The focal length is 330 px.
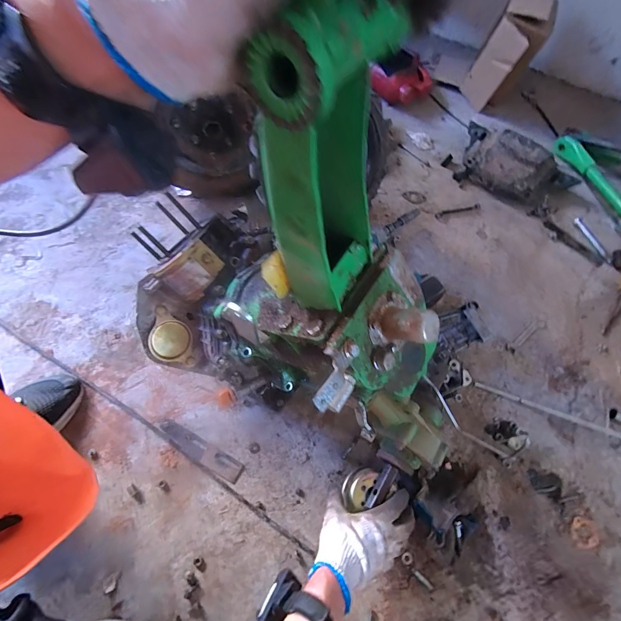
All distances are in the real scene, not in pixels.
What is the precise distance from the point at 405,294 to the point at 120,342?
633mm

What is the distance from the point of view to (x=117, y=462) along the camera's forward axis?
61.8 centimetres

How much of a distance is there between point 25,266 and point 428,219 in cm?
102.3

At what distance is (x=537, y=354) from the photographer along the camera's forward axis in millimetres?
782

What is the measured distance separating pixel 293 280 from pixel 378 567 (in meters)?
0.454

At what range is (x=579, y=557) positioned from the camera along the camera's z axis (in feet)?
2.016

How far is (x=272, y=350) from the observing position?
44.1 cm

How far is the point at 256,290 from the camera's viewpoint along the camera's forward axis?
1.474 feet

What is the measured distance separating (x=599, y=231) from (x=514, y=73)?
55.6 centimetres

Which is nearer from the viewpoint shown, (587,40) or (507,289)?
(507,289)

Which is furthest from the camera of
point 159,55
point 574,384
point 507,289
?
point 507,289

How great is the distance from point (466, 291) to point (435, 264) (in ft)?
0.337

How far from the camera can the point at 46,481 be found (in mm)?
359

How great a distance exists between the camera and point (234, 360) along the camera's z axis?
1.741ft

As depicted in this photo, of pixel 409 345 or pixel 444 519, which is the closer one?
pixel 409 345

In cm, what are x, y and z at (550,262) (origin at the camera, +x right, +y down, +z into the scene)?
(65.1, -13.0, 89.5)

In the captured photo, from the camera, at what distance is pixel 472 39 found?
1248 mm

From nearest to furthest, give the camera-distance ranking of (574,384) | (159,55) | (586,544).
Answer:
1. (159,55)
2. (586,544)
3. (574,384)

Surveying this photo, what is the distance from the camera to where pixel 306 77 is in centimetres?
14.8

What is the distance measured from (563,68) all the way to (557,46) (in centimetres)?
8.3

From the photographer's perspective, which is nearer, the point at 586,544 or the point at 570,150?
the point at 586,544

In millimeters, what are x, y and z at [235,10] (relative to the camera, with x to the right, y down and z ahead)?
(-29, -118, 129)

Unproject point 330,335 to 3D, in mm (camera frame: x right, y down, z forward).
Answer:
(18, 23, 307)
